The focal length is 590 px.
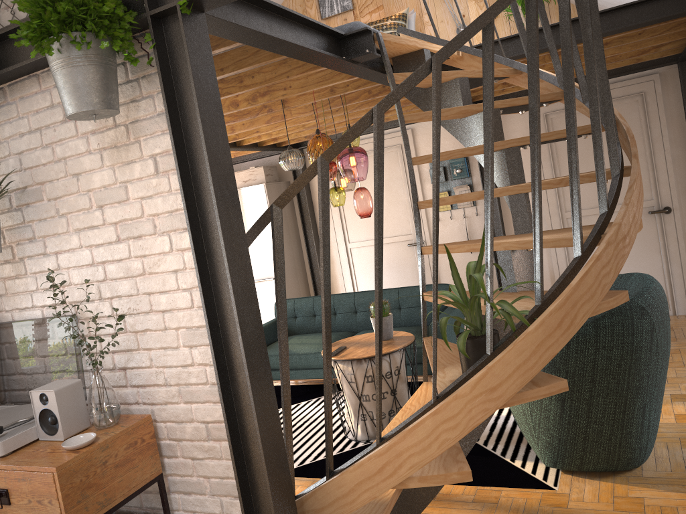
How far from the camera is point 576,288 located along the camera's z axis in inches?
81.5

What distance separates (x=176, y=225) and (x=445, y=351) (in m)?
1.33

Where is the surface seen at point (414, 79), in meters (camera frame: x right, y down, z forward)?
(0.24, -0.51, 2.00)

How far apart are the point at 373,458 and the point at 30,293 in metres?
1.59

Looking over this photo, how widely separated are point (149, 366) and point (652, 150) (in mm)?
5125

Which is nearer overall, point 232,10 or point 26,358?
point 232,10

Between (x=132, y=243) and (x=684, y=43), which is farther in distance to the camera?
(x=684, y=43)

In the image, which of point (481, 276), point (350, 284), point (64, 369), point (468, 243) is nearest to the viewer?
point (481, 276)

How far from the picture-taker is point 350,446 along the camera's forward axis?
13.1ft

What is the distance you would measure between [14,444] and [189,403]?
61 cm

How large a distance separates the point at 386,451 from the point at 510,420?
2.21 m

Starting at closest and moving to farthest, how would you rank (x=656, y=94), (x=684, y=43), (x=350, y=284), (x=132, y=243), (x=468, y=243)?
(x=132, y=243) < (x=468, y=243) < (x=684, y=43) < (x=656, y=94) < (x=350, y=284)

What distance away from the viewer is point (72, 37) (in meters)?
1.86

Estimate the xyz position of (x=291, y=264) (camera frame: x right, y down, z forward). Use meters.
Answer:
(-0.62, 0.39, 7.10)

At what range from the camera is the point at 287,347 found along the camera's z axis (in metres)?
2.25

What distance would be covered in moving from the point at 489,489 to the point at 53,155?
2.66 metres

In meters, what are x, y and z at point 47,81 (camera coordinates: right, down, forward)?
(-1.16, -0.59, 2.32)

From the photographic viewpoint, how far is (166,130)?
211 centimetres

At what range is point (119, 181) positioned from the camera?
2229mm

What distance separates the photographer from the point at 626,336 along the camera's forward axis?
286 cm

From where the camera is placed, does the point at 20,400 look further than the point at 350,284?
No

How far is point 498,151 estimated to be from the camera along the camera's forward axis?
10.2 feet

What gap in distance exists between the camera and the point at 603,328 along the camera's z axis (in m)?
2.88
